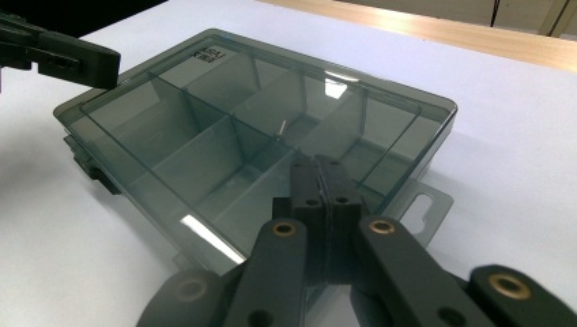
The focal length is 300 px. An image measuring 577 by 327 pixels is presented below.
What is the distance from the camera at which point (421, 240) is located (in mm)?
106

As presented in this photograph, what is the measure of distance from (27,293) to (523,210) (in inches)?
10.08

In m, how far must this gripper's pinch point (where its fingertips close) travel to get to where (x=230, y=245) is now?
0.040

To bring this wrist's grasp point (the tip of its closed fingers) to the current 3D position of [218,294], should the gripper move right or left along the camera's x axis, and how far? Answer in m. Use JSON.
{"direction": "left", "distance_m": 0.021}

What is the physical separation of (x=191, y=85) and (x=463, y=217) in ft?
0.586

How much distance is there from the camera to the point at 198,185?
0.562 feet

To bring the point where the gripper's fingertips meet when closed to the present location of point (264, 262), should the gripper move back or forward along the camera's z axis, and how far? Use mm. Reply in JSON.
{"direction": "back", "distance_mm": 56}

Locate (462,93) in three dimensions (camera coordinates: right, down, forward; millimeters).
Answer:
(129, -52, 219)

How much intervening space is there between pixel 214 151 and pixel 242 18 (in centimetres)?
26.3

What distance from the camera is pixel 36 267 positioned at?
160 millimetres

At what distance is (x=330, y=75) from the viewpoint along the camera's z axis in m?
0.186

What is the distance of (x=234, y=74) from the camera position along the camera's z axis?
219mm

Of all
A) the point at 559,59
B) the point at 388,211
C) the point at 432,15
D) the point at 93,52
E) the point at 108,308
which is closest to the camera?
the point at 388,211

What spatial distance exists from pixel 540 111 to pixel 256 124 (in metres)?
0.190

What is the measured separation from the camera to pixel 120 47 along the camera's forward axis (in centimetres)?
35.5

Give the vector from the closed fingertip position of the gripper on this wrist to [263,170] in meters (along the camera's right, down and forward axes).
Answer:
(-0.024, -0.001, 0.070)

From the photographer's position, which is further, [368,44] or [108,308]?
[368,44]

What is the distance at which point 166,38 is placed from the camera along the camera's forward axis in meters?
0.355

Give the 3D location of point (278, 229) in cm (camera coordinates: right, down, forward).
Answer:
(-0.2, 1.5, 6.8)

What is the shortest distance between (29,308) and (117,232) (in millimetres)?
50

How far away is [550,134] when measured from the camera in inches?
7.14

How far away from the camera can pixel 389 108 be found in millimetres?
169

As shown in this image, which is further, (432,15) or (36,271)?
(432,15)

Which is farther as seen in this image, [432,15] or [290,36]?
[432,15]

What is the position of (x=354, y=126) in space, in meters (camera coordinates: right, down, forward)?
(0.041, -0.022, 0.180)

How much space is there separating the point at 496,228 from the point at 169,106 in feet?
0.647

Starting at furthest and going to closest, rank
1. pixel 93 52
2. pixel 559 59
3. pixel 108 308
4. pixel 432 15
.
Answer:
pixel 432 15
pixel 559 59
pixel 93 52
pixel 108 308
